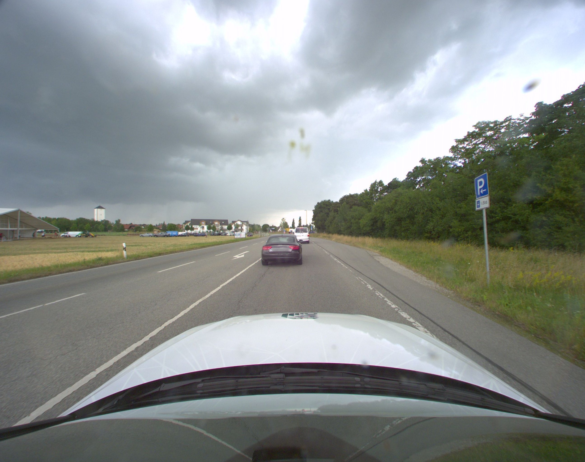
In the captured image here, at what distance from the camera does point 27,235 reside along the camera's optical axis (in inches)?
2632

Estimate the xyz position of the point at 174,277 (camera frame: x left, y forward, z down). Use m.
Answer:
(4.24, 7.62, 1.63)

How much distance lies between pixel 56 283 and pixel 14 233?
96602 mm

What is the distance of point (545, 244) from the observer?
1267 centimetres

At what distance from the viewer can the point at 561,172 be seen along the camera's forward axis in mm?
10595

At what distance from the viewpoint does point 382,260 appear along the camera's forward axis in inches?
467

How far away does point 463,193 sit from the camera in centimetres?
2020

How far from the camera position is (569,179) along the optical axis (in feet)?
33.6

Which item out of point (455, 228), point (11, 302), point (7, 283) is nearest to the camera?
point (11, 302)

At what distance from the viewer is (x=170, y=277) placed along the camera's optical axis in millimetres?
7575

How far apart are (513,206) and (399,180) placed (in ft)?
132

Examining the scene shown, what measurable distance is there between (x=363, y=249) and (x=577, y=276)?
13340 millimetres

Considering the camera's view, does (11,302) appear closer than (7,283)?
Yes

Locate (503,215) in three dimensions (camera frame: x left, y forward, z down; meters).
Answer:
(-12.50, 13.22, -0.84)

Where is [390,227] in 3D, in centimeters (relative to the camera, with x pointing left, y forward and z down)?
(-1197, 2796, -29)

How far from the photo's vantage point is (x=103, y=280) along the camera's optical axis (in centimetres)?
737

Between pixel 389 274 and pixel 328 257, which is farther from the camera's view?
pixel 328 257

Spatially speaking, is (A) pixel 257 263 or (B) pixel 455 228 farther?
(B) pixel 455 228

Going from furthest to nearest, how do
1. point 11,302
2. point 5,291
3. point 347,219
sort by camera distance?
point 347,219 → point 5,291 → point 11,302

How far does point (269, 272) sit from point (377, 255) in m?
9.40

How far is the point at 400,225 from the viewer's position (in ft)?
84.7

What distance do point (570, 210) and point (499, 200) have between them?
10.8 feet

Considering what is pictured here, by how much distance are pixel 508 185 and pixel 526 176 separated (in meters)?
1.55
